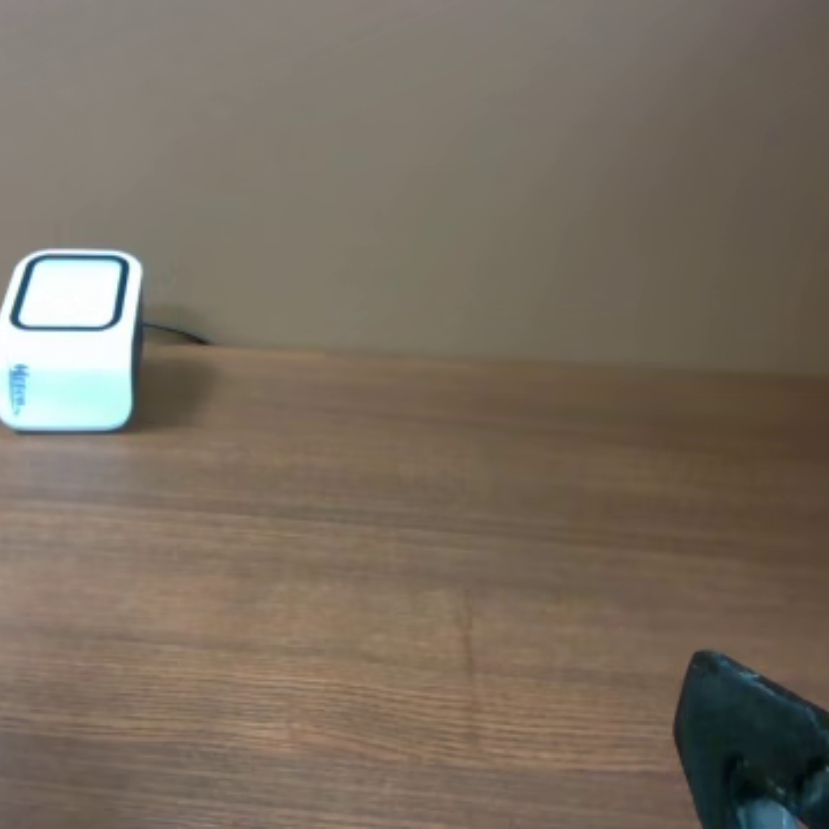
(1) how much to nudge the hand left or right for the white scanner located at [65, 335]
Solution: The TCP must translate sideways to align with the white scanner located at [65, 335], by 165 mm to the left.
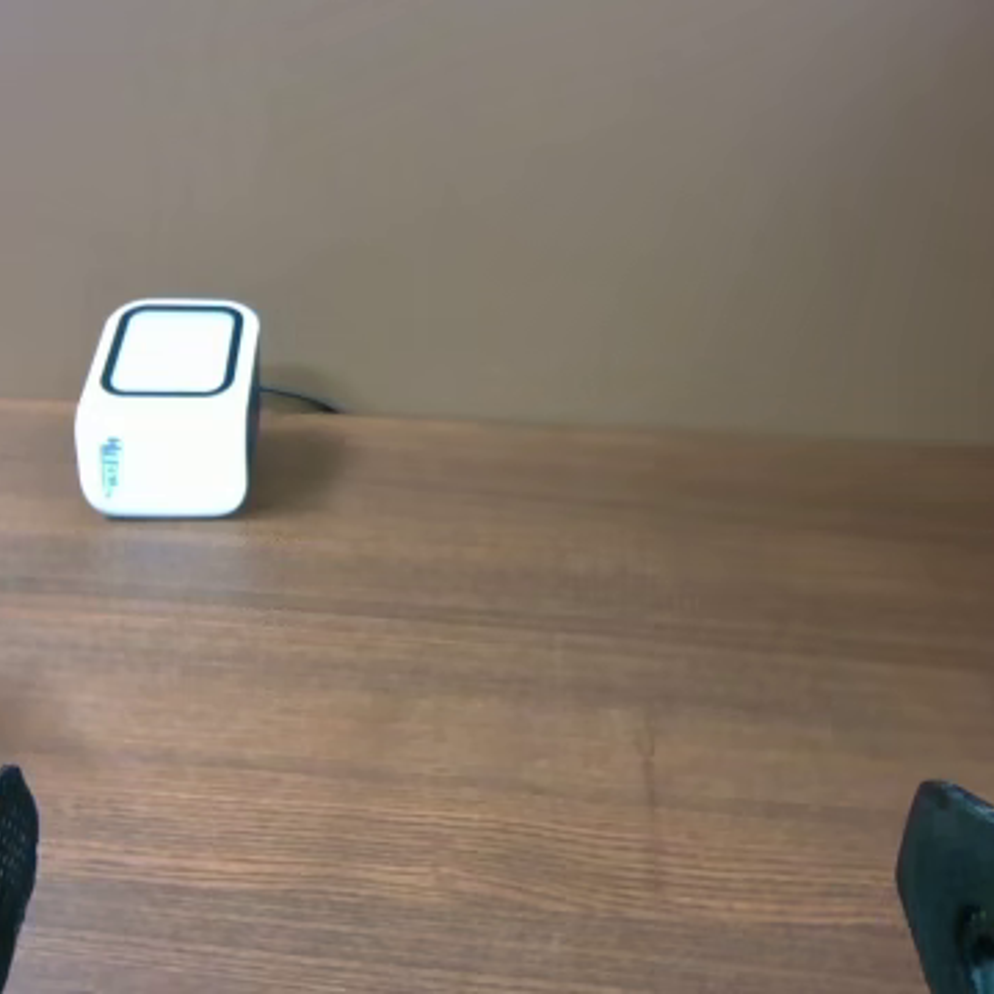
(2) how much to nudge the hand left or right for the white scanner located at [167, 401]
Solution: The TCP must translate sideways to align with the white scanner located at [167, 401], by 165 mm to the left.
